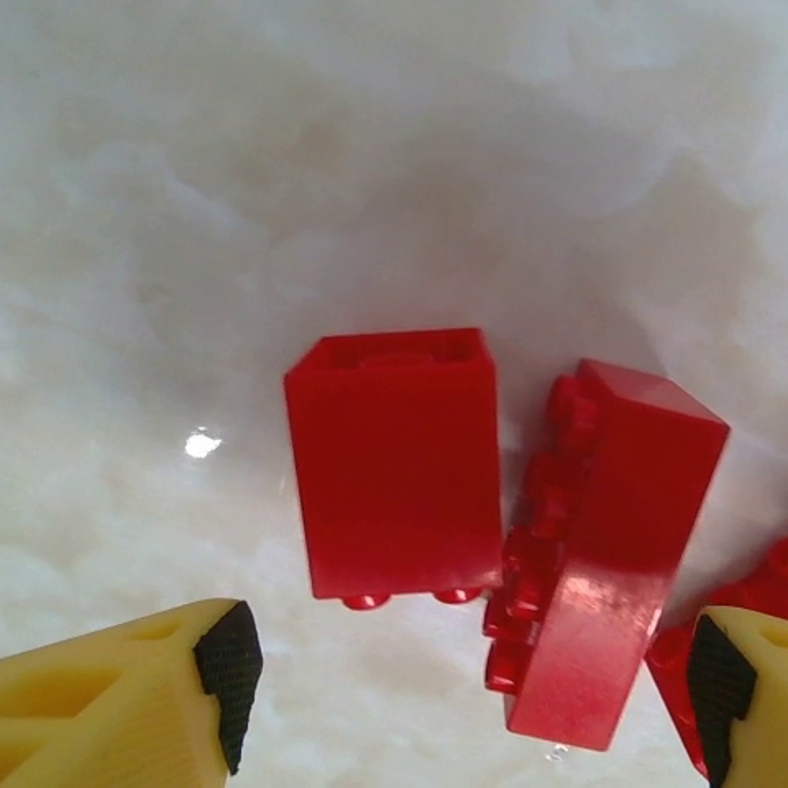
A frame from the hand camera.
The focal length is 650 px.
[request] Which horizontal direction in the camera image points from the tilted red brick at x=609, y=542 toward the squat red brick at x=393, y=458: right or left?
[reply] left
[request] Looking at this photo, which side of the squat red brick at x=393, y=458 holds the tilted red brick at x=609, y=542, left or right?
[reply] right
